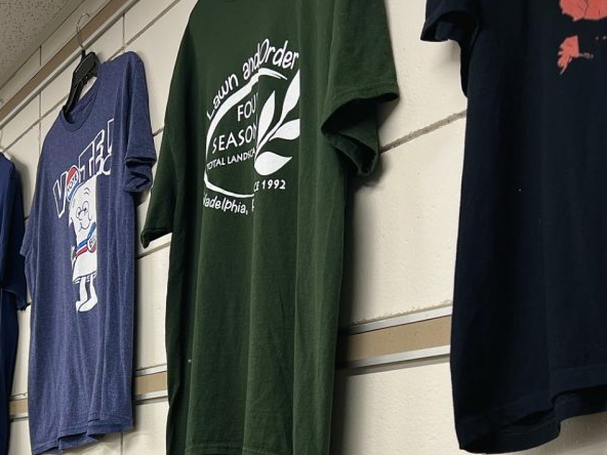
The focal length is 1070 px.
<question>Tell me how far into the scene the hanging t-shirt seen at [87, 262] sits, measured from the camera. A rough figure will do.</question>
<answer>About 2.0 meters</answer>
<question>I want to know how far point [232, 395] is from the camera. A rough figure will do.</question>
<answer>About 1.6 meters</answer>
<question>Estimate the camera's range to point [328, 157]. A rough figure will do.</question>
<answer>About 1.4 meters</answer>
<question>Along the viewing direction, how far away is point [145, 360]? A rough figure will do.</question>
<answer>About 1.9 meters</answer>
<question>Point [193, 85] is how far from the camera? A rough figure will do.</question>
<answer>About 1.7 meters</answer>
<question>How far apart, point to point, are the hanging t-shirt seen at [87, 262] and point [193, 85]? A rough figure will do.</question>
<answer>About 0.4 meters</answer>
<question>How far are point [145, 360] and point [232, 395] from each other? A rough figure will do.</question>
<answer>About 0.3 meters</answer>
